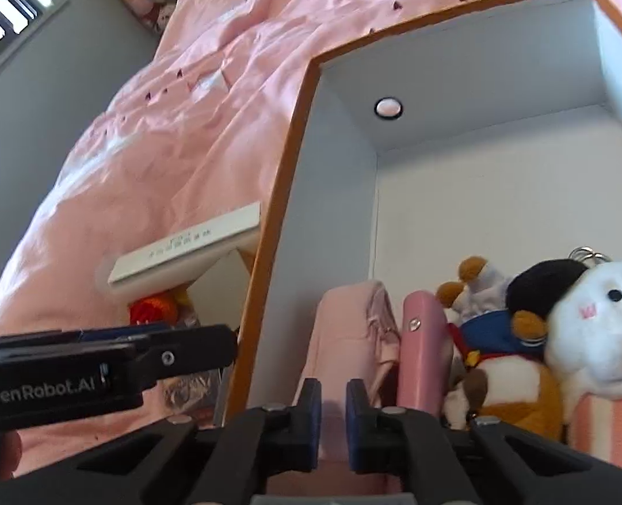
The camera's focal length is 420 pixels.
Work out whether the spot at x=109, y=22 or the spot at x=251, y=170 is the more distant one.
The spot at x=109, y=22.
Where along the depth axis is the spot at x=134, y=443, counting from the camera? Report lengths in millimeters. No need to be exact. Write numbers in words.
Seventy-six millimetres.
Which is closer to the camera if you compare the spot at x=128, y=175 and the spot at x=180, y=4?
The spot at x=128, y=175.
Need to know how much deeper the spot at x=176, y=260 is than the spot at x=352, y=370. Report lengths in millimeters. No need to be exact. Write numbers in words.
One hundred seventy-nine millimetres.
